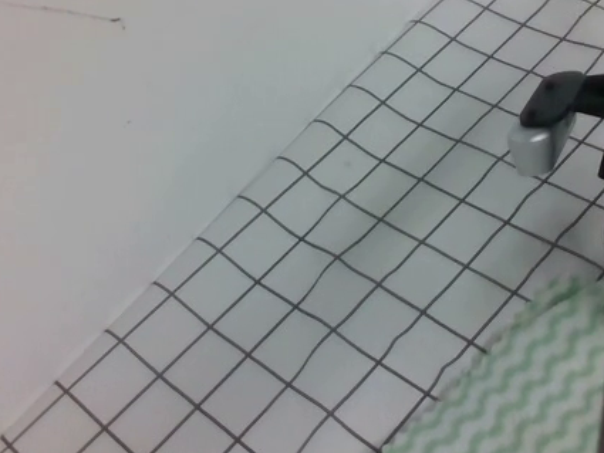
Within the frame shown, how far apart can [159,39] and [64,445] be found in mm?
279

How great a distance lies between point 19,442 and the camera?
1.948 feet

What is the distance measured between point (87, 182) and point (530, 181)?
33.4 cm

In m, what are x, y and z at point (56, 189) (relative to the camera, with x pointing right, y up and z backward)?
(-0.154, 0.023, -0.545)

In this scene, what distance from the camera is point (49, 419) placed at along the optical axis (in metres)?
0.604

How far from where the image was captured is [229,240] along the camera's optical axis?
0.690 m

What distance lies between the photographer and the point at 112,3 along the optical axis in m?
0.524

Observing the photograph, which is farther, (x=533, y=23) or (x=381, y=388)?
(x=533, y=23)

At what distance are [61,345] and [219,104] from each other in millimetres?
204

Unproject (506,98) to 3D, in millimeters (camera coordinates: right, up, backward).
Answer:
(177, 111, -738)

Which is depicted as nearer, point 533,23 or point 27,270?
point 27,270

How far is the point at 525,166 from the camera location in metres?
0.484

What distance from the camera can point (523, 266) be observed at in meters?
0.612

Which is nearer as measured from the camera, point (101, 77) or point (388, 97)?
point (101, 77)

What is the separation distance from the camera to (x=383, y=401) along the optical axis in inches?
22.04

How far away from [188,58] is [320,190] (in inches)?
6.87

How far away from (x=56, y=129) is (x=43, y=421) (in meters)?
0.210

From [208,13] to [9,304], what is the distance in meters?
0.233

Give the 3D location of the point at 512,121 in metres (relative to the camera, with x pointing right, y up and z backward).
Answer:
(0.177, 0.089, -0.717)

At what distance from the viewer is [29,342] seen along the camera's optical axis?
577 millimetres

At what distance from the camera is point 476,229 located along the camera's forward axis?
646 millimetres
